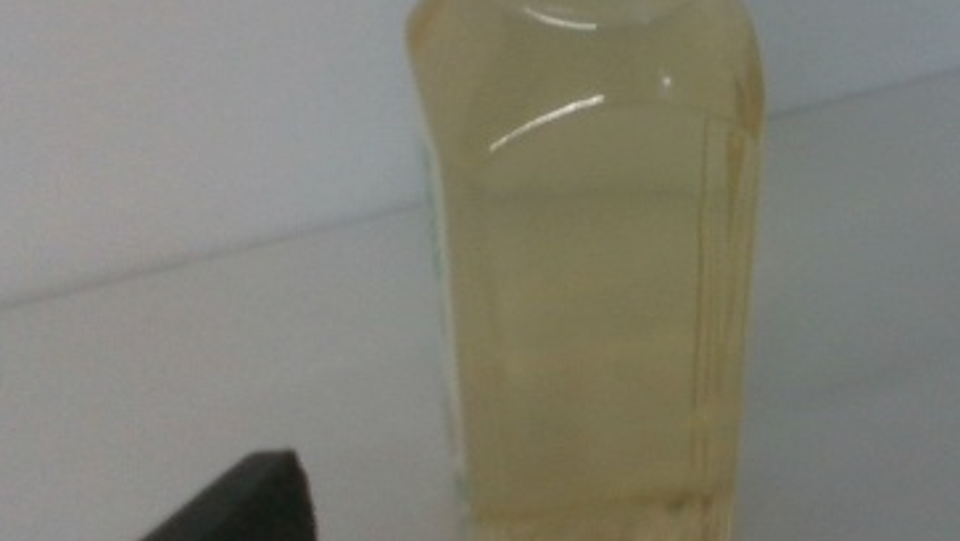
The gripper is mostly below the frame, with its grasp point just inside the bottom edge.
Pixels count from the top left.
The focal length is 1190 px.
What's the left/right, up/down, in/out move that gets the jaws onto the bottle located at <581, 32>? Answer in a sentence.
=> The move is 0.015 m to the left, 0.028 m up and 0.105 m forward.
